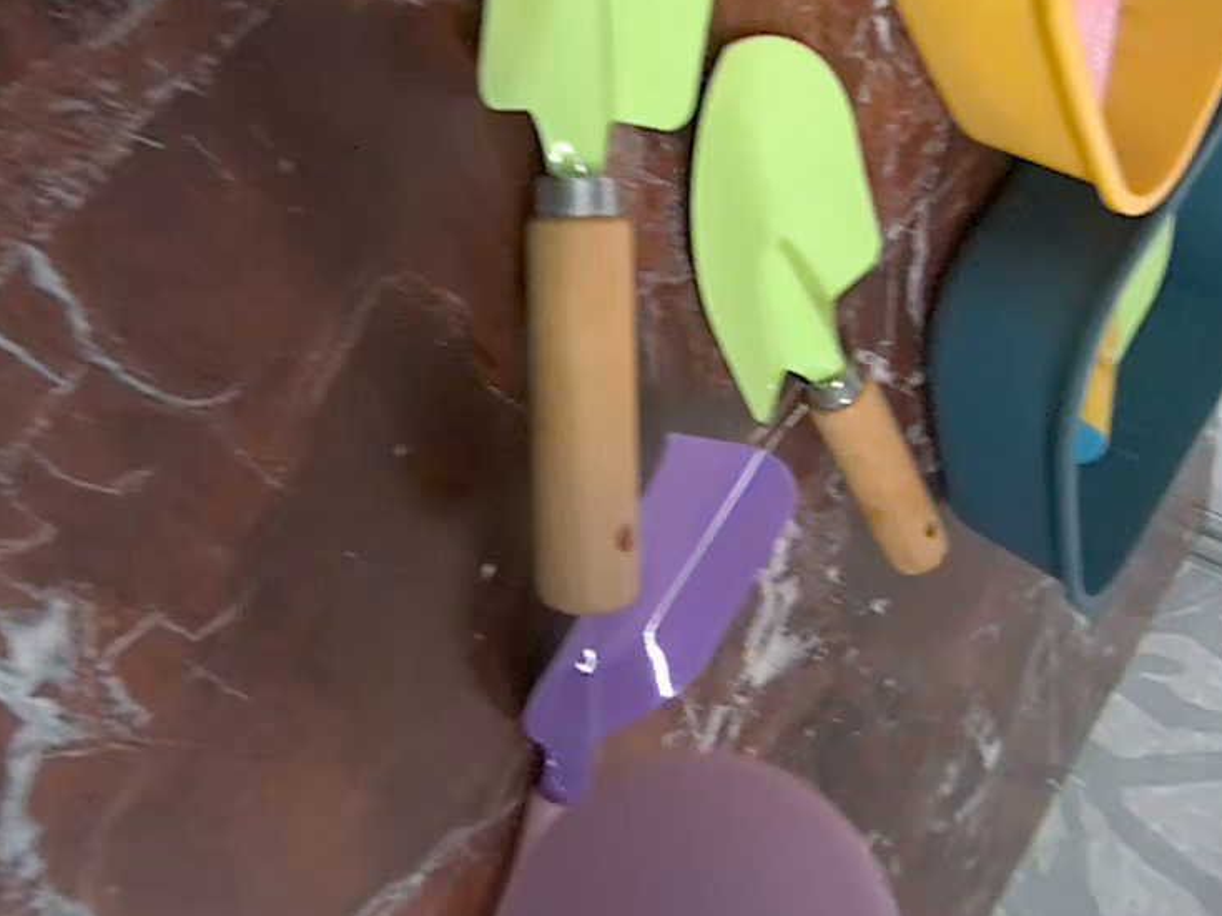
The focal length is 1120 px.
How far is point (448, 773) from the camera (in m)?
0.28
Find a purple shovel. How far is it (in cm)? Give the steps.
Pixel: (719, 497)
Opposite edges: (557, 802), (747, 447)
Apparent size = sqrt((747 - 557)^2 + (802 - 447)^2) = 403 px
Actual size ≈ 10.2 cm
Distance from the camera = focal length * actual size / apparent size = 1120 * 10.2 / 403 = 28.3 cm
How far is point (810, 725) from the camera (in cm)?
43.3
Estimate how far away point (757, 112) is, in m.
0.28
